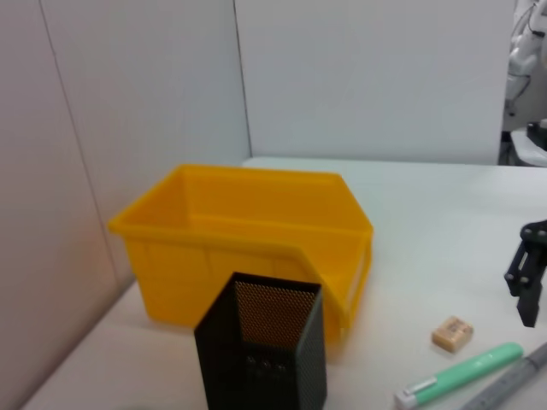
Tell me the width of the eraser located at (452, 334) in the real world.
Approximately 3.4 centimeters.
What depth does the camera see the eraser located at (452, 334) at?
Approximately 45.8 centimeters.
